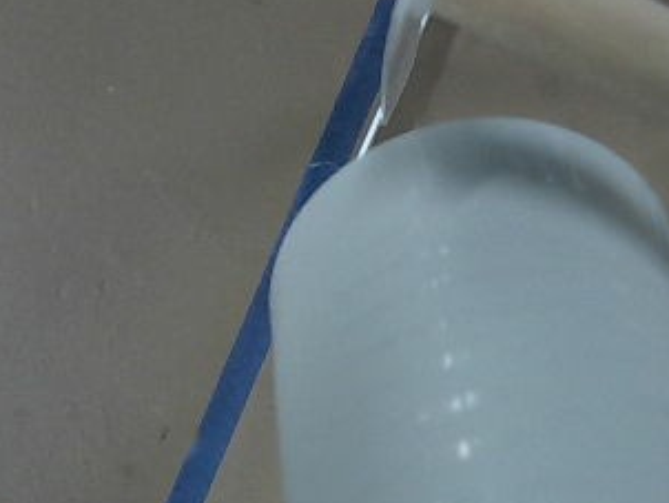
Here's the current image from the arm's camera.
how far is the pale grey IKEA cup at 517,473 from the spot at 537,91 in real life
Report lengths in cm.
Around 20.0 cm

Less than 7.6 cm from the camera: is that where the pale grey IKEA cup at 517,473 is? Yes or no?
No

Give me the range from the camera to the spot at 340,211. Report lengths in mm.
Around 153 mm

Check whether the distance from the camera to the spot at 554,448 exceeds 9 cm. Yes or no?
Yes

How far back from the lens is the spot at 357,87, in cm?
Around 30.2 cm

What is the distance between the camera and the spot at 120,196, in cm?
Around 30.5 cm

